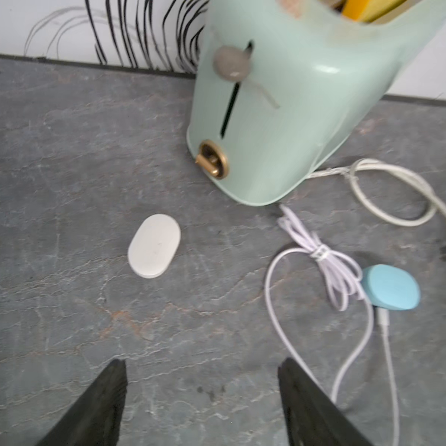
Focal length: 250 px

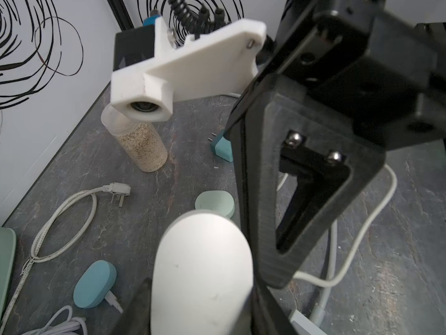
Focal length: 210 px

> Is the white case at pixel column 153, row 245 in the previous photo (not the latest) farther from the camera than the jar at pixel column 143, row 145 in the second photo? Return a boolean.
False
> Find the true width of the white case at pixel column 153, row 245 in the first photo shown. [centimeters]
4.2 centimeters.
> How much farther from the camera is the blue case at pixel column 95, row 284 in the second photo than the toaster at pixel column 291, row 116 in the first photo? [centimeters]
12.1 centimeters.
